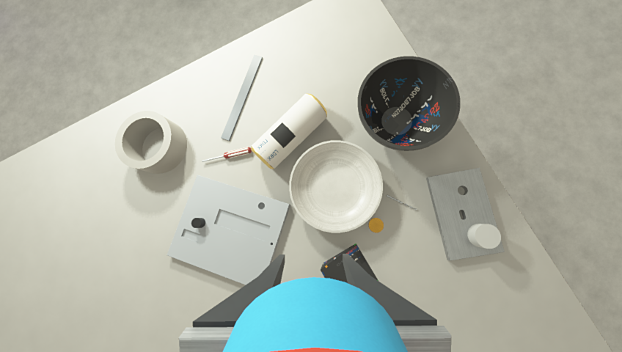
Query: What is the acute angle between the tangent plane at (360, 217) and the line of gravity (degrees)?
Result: About 41 degrees
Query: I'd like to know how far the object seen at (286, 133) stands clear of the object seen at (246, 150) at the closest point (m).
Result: About 0.012 m
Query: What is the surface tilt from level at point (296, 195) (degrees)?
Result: About 50 degrees
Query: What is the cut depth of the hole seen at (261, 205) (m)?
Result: About 0.008 m
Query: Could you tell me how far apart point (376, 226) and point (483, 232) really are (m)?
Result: About 0.149 m
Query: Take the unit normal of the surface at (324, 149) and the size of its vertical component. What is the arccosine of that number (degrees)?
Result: About 48 degrees
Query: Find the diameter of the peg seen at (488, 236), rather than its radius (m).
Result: About 0.035 m
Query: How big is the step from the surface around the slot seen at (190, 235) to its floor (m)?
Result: About 0.004 m
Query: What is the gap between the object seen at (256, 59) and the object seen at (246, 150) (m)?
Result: About 0.021 m
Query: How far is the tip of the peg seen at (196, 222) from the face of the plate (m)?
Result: About 0.015 m
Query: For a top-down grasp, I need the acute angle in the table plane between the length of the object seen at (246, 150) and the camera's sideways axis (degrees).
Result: About 12 degrees
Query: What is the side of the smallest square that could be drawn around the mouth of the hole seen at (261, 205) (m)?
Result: About 0.012 m
